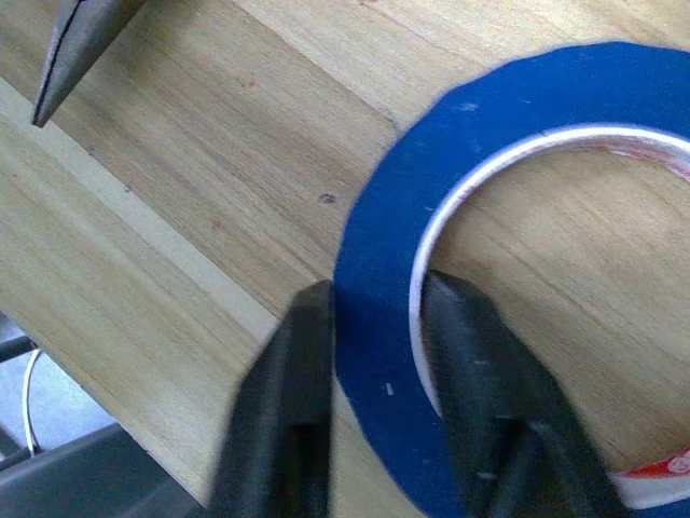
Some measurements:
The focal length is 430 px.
A string stretched from the spot at pixel (102, 387) to the blue tape at (377, 355) would measure 9.3 centimetres.
For the spot at pixel (102, 387) versus the spot at pixel (442, 139), closer to the camera is the spot at pixel (442, 139).
From the viewpoint of this photo, the spot at pixel (664, 273) is 9.6 centimetres away.
Going straight from the spot at pixel (546, 372) to the spot at pixel (442, 139) covers 5.4 centimetres.
